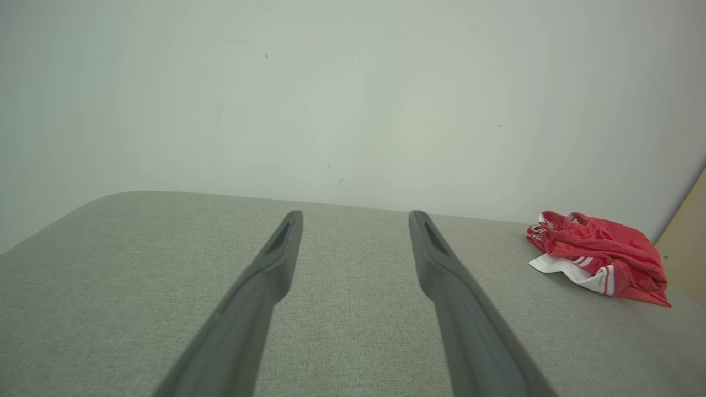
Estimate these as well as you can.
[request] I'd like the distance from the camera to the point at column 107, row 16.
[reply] 41.4 cm
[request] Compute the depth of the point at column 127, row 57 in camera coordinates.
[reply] 44.9 cm
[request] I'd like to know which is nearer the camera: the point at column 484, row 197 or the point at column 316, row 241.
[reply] the point at column 316, row 241
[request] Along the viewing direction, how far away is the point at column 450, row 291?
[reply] 7.1 cm
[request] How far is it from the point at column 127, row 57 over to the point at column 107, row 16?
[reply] 6.5 cm
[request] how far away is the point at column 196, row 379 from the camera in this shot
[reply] 4.9 cm
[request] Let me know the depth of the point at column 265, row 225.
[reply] 39.0 cm
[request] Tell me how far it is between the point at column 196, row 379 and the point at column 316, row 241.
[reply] 32.8 cm
